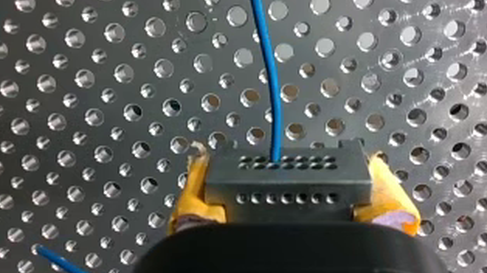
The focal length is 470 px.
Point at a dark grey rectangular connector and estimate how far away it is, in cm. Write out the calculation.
Location: (306, 188)
Endpoints: (204, 188), (370, 179)
Size in the image = √((370 − 204)² + (188 − 179)²) = 166 px
True size ≈ 4.2 cm
Depth = focal length × true size / size in the image = 470 × 4.2 / 166 = 11.9 cm
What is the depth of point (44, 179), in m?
0.248
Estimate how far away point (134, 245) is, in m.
0.256
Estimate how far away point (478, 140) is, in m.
0.232
